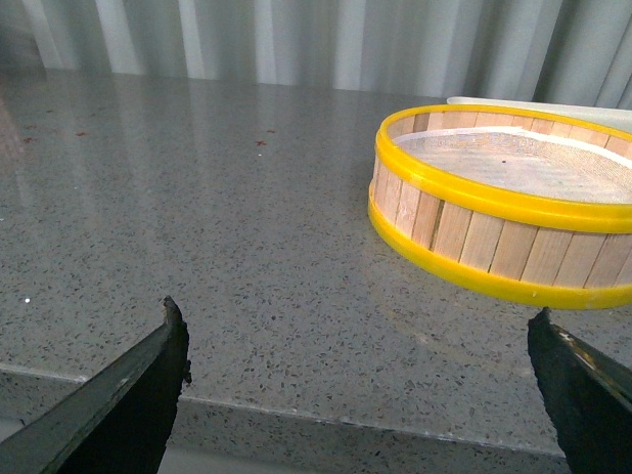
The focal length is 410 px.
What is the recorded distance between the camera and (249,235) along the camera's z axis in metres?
0.30

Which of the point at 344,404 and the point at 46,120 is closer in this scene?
the point at 344,404

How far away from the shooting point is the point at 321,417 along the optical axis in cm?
17.5

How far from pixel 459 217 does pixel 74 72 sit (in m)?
0.89

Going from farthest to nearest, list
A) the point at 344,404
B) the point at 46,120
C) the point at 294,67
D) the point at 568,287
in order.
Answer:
the point at 294,67, the point at 46,120, the point at 568,287, the point at 344,404

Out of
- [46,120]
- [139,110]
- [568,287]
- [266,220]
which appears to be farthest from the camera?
[139,110]

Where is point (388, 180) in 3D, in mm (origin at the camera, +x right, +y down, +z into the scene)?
(50, -39, 284)

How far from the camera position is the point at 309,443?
0.595ft

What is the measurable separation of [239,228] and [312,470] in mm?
175

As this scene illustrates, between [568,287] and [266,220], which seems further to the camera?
[266,220]

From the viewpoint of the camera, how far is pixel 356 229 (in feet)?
1.03

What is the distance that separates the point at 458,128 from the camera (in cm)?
40.5

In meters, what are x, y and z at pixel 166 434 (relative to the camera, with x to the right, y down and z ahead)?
(-0.033, 0.043, 0.088)

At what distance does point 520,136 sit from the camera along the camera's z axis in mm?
400

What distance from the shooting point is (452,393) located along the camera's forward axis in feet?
0.61

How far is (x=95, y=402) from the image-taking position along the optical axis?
0.224 ft

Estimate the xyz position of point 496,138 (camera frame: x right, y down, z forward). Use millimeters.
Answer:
(179, -97, 405)

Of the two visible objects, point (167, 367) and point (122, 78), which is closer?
point (167, 367)

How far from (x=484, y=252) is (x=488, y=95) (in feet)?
2.00

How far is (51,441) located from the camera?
0.06 meters

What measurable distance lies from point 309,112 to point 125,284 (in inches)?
17.86

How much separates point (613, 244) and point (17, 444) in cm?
26.2

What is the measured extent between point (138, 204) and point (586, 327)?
328mm
